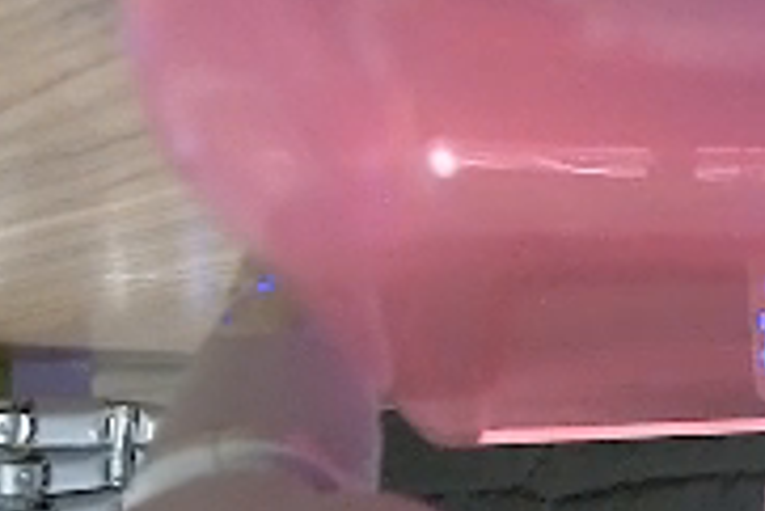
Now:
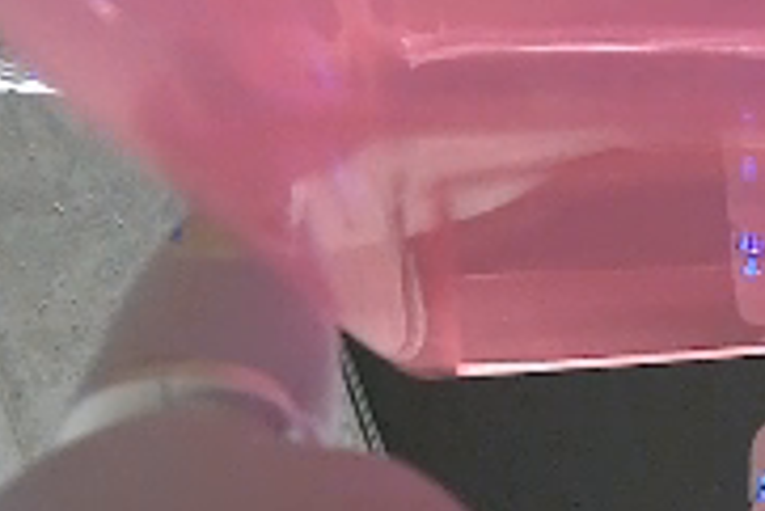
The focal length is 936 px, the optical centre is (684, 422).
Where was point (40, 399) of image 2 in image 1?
out of view
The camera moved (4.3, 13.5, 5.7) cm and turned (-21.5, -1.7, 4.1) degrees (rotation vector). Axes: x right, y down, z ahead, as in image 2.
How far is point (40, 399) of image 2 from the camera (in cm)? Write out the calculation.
Same point in image 1: out of view, so can't triangulate
Estimated depth ~ 85.5 cm
